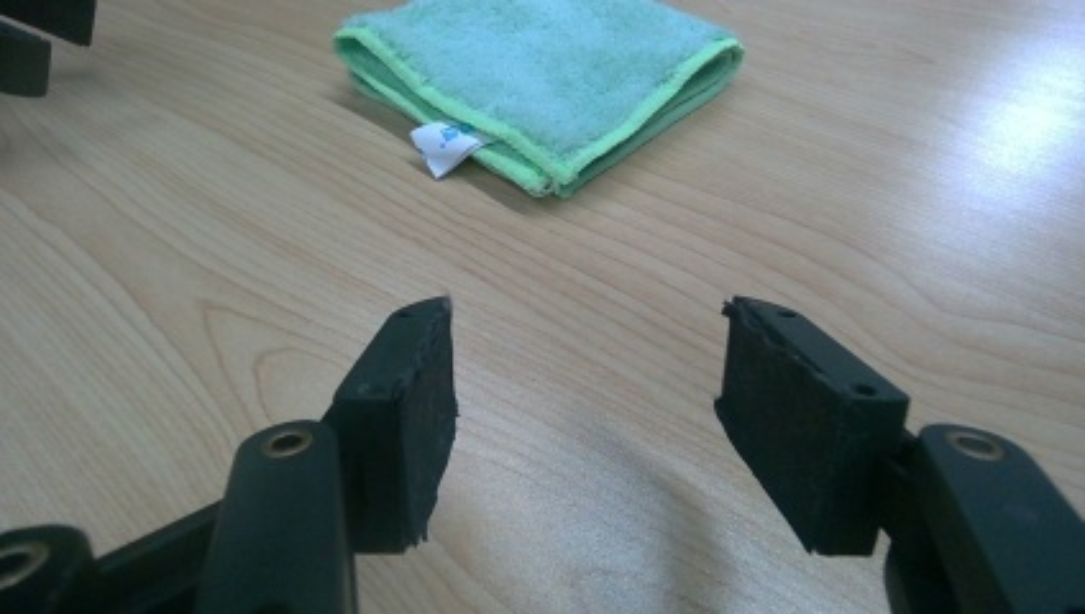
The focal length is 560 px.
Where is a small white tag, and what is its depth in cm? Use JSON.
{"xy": [441, 144], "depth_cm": 19.5}
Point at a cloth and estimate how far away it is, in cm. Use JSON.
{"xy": [551, 70], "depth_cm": 21.4}
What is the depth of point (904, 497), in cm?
6.6
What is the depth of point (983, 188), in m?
0.192
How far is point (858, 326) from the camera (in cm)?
15.3
